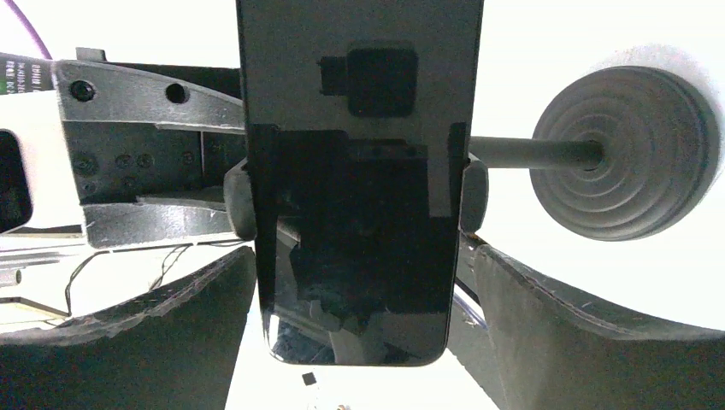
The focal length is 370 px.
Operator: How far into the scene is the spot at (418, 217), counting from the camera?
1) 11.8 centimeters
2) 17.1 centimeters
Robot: 1) 11.8 centimeters
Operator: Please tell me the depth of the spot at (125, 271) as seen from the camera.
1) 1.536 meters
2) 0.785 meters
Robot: 2) 0.785 meters
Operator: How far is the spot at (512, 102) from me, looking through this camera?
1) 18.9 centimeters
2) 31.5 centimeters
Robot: 2) 31.5 centimeters
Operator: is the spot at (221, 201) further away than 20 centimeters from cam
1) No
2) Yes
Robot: 1) No
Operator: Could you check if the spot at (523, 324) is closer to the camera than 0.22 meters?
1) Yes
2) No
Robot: 1) Yes
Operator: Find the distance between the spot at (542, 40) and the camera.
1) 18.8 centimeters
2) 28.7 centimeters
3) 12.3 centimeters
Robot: 2) 28.7 centimeters
